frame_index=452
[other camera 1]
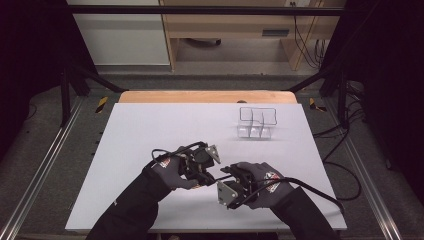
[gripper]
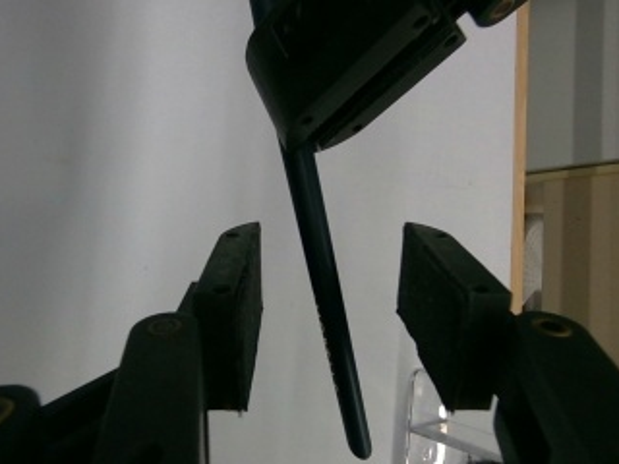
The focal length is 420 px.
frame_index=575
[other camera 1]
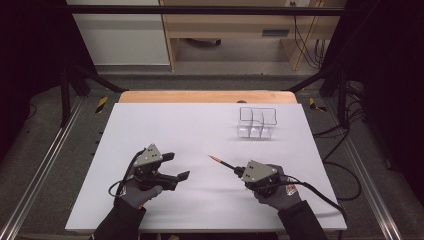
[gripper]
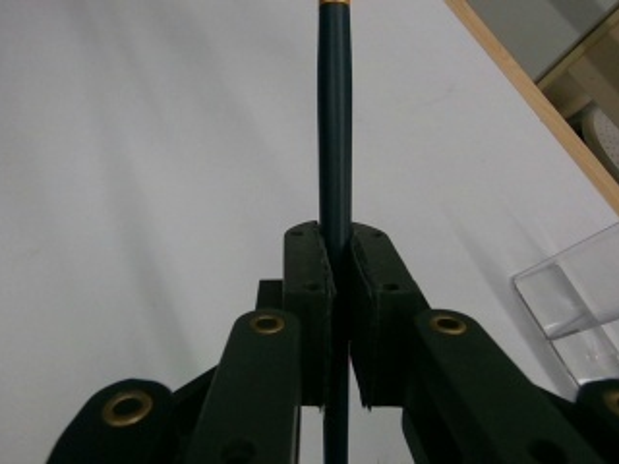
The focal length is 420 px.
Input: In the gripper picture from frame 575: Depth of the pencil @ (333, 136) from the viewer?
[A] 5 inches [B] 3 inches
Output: B
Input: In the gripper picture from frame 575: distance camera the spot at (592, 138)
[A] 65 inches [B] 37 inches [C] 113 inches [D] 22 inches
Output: A
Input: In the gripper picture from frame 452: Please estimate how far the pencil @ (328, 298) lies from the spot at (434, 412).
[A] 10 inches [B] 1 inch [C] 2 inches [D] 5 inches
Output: A
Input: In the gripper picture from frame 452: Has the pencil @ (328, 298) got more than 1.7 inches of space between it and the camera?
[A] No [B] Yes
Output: B
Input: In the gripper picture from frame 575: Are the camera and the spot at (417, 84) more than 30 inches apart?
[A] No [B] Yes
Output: A
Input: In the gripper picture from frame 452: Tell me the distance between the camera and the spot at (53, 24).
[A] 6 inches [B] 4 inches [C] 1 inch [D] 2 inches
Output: A
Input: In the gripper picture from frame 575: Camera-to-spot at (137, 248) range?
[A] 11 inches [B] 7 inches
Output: B
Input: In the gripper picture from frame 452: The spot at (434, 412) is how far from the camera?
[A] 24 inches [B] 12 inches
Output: B
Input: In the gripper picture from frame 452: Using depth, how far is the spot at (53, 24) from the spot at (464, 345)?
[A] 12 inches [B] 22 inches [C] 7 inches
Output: C
